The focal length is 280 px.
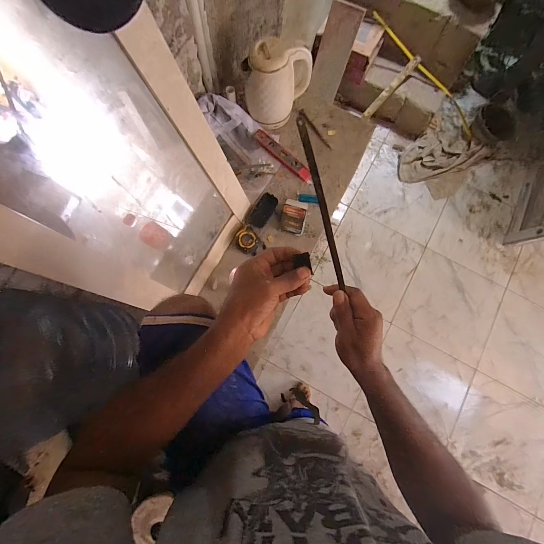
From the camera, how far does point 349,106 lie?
1.653 m

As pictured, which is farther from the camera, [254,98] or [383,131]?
[383,131]

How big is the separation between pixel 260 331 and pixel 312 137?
761 millimetres

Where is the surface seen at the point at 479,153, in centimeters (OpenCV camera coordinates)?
(119.6, -68.3, 159.7)

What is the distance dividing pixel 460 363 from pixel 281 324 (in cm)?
97.4

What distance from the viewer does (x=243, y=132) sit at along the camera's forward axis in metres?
0.866

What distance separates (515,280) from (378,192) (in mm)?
893

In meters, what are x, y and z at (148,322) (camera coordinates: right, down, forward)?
(-0.165, 0.067, 0.371)

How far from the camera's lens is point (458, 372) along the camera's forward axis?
1463 mm

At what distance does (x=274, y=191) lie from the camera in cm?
85.8

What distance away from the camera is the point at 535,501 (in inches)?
53.36

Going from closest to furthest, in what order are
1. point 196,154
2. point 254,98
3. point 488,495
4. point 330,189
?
point 196,154
point 254,98
point 330,189
point 488,495

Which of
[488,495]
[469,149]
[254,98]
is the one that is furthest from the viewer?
[469,149]

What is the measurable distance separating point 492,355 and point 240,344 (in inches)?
66.86

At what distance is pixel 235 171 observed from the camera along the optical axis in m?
0.884

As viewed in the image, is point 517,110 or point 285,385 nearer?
point 285,385

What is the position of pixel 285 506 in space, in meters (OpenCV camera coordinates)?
(0.014, 0.238, 0.283)

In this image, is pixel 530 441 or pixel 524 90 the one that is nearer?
pixel 530 441

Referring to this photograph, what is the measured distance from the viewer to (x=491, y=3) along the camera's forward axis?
1.282 metres

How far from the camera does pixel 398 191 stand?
5.362 ft

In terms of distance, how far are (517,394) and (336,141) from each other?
1598 millimetres

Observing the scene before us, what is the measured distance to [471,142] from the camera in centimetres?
161.8

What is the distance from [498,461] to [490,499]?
7.17 inches
